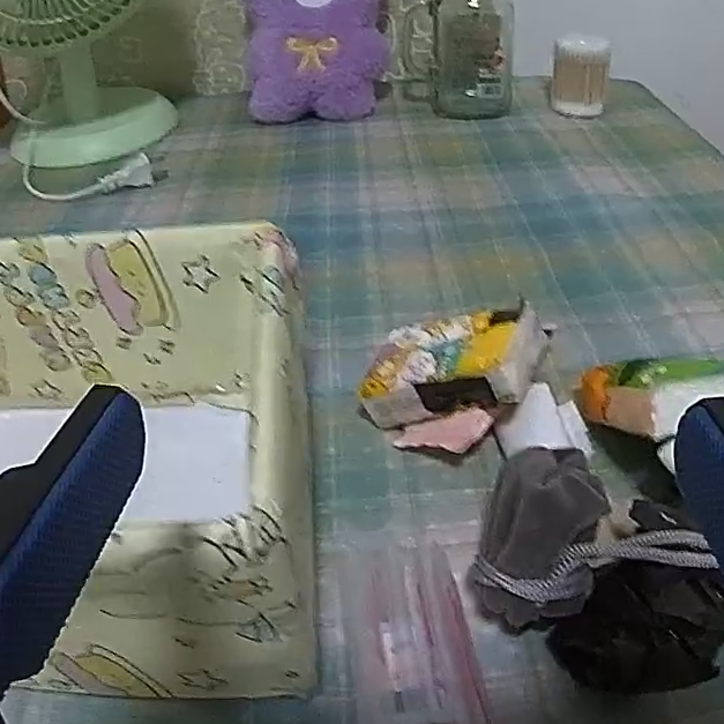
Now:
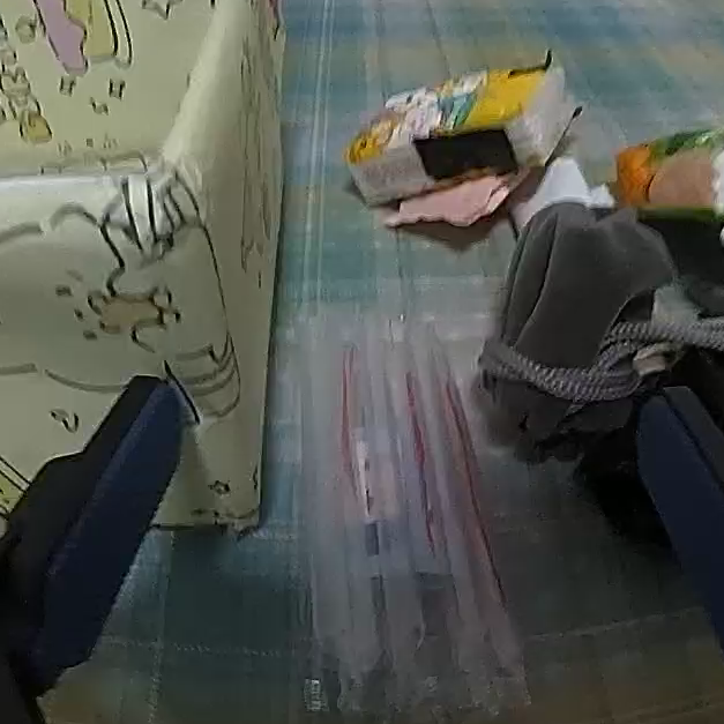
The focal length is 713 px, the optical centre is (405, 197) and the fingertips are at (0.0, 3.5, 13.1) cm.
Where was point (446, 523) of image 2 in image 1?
[450, 687]
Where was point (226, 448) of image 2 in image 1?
[296, 652]
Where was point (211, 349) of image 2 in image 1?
[289, 601]
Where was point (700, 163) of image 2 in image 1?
[641, 398]
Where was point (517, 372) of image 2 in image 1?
[497, 583]
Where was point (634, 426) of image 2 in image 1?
[586, 613]
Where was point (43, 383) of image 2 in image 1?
[169, 623]
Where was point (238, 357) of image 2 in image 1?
[303, 600]
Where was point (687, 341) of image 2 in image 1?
[622, 555]
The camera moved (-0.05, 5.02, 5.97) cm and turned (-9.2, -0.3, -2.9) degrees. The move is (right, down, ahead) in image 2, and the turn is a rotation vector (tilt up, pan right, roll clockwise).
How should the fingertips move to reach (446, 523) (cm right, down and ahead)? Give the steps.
Match in image 1: (450, 687)
Lens distortion: too large to triangulate
Estimated depth: about 15.8 cm
Right of the camera: about 1.0 cm
Down from the camera: about 7.8 cm
Offset = (right, down, depth) - fingertips = (1.0, 7.8, 15.8) - (0.0, 3.5, 13.1) = (1.0, 4.3, 2.7) cm
Would the fingertips close on that exact spot? no
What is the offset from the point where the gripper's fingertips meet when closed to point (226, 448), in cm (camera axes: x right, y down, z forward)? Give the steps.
Match in image 1: (296, 652)
Lens distortion: too large to triangulate
Estimated depth: about 13.3 cm
Right of the camera: about -3.6 cm
Down from the camera: about 5.0 cm
Offset = (right, down, depth) - fingertips = (-3.6, 5.0, 13.3) - (0.0, 3.5, 13.1) = (-3.6, 1.5, 0.2) cm
Would the fingertips close on that exact spot? maybe
